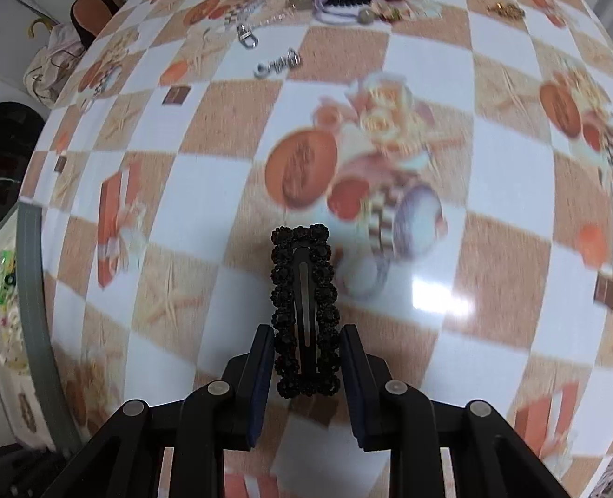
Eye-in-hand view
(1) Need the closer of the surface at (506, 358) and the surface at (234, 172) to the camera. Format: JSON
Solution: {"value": "surface at (506, 358)"}
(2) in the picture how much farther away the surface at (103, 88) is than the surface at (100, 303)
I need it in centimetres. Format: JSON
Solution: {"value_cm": 4.5}
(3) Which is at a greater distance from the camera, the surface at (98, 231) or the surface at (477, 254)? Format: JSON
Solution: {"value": "surface at (98, 231)"}
